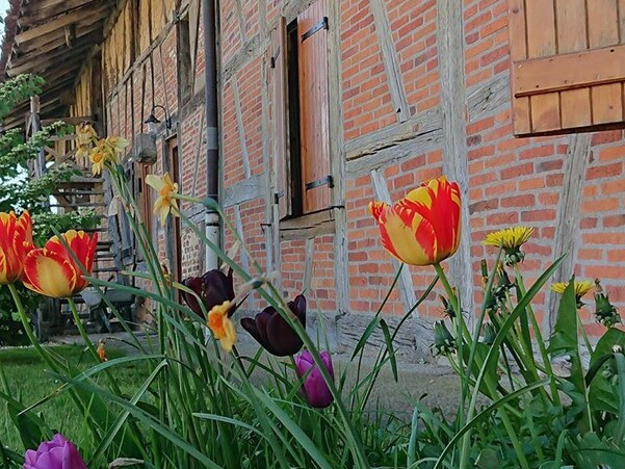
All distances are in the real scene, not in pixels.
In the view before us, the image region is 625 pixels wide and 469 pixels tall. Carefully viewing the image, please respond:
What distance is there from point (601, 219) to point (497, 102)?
77cm

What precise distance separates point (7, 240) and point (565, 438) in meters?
0.70

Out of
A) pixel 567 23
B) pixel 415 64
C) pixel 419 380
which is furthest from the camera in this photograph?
pixel 415 64

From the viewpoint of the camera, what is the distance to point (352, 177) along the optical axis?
17.9 ft

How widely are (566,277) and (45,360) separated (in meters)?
2.68

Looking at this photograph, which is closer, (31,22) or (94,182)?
(31,22)

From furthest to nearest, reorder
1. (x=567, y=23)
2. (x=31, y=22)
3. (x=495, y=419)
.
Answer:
(x=31, y=22), (x=567, y=23), (x=495, y=419)

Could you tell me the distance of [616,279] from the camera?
343cm

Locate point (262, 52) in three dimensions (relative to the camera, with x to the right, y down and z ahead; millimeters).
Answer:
(-395, -1432, 6971)

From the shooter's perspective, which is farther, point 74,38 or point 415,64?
point 74,38

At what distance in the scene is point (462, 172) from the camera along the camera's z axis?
4270mm

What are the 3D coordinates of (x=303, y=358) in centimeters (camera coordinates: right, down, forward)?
(-1, 18, 128)

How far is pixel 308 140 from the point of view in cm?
639

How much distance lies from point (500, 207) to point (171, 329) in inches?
116

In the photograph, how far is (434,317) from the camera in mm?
4592

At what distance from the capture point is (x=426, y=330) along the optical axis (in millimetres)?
4689

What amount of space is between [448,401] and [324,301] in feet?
8.55

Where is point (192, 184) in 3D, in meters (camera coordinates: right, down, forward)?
(-1.24, -0.52, 9.15)

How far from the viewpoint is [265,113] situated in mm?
6962

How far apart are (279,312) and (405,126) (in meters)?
3.82

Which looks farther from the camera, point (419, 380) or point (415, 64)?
point (415, 64)

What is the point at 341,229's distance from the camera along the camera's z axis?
5.59 m

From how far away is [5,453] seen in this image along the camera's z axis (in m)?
1.04
